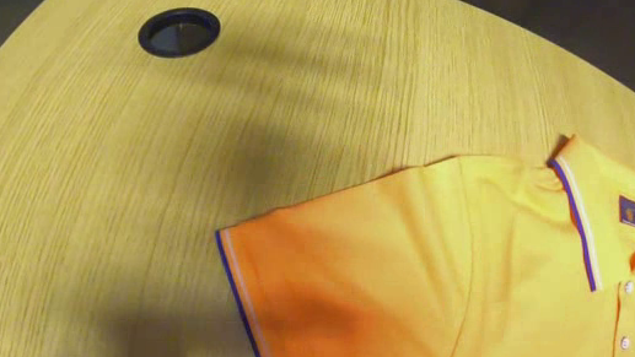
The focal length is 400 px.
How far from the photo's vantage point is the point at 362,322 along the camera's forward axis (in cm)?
18.8

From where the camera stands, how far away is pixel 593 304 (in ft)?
0.699

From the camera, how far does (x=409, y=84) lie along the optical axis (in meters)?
0.266

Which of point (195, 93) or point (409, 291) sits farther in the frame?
point (195, 93)

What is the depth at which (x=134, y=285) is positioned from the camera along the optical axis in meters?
0.175

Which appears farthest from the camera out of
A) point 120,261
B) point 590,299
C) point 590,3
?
point 590,3

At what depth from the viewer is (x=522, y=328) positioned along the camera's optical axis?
7.75 inches

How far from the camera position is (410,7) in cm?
31.2

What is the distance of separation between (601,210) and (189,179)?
11.24 inches

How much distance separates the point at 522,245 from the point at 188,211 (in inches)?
7.85

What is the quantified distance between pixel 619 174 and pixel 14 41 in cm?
51.6

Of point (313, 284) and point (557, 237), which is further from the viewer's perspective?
point (557, 237)

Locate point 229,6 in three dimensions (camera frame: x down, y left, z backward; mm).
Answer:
(-154, 65, -274)

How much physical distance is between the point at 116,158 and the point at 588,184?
321mm

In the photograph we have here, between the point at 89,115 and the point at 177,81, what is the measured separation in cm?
6.1

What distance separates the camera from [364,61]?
10.55 inches

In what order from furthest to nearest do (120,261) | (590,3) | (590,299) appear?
(590,3), (590,299), (120,261)

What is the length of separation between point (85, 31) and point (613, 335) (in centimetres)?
47.0

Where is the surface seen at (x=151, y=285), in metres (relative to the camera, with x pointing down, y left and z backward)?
(0.058, 0.083, -0.177)

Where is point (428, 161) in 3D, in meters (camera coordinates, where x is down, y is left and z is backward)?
(-0.014, -0.069, -0.240)

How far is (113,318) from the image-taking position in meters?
0.166

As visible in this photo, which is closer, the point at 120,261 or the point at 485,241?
the point at 120,261

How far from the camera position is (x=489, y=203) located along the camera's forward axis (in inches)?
8.98
